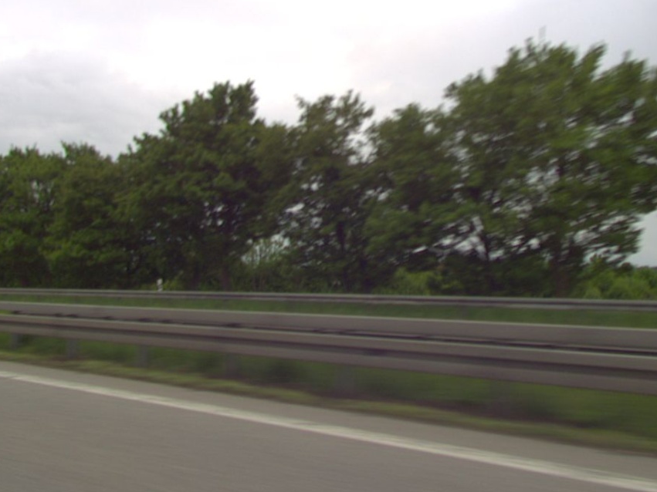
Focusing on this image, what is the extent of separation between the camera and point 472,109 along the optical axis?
29.8m

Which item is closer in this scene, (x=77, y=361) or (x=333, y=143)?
(x=77, y=361)

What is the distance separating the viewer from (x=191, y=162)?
39171 mm

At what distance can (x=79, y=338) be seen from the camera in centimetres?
1200

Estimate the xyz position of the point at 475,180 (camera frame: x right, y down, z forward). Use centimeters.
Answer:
(577, -253, 3046)

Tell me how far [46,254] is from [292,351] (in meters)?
44.2

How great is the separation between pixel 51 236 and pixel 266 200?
2279 cm

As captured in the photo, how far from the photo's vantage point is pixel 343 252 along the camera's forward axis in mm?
38323

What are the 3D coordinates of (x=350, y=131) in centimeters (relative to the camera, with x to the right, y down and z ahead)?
(109, -579, 4007)

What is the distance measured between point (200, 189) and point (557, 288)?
1821 cm

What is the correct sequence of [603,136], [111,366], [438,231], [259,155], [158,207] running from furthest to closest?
[158,207], [259,155], [438,231], [603,136], [111,366]

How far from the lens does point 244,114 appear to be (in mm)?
42472

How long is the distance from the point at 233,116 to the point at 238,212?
5945 millimetres

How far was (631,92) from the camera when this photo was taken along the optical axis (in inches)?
1197

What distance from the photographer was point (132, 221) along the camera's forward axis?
44.2 m

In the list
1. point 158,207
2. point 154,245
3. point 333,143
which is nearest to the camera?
point 333,143

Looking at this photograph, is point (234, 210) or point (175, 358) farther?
point (234, 210)

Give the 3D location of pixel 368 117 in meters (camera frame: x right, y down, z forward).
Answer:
(2.11, -6.57, 40.56)

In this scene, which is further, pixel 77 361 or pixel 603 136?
pixel 603 136

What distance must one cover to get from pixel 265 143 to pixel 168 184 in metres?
5.53

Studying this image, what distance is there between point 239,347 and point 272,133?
27978mm

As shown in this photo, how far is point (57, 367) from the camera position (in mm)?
11575

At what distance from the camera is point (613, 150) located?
87.2ft
